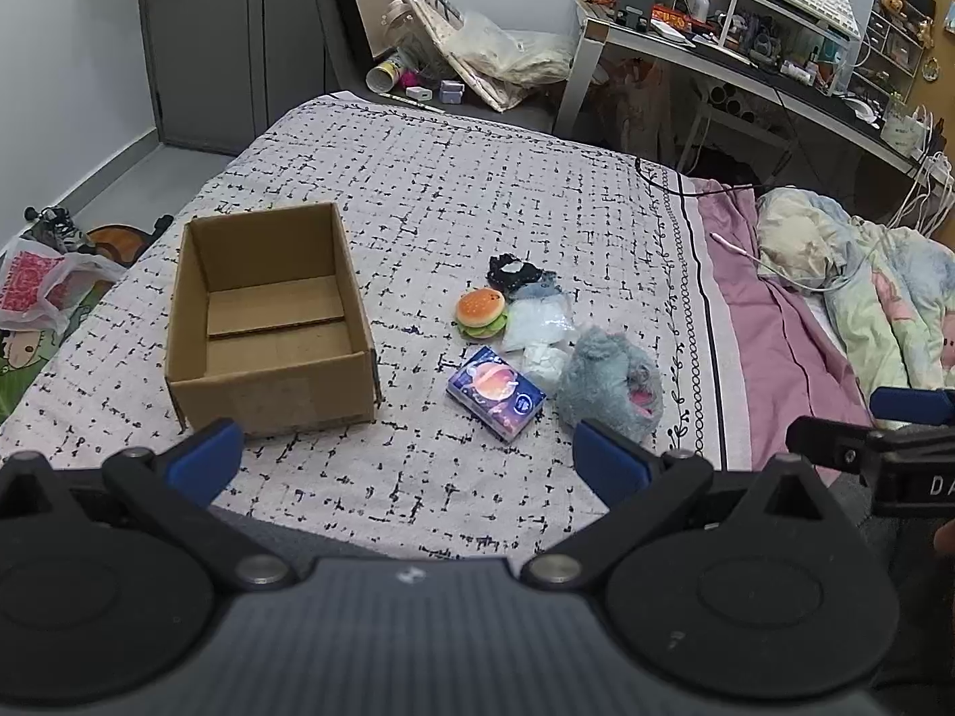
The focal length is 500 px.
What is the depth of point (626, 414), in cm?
37.1
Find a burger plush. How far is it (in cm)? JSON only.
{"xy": [480, 310], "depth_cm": 48.1}
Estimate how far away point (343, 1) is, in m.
0.91
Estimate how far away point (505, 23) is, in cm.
116.0
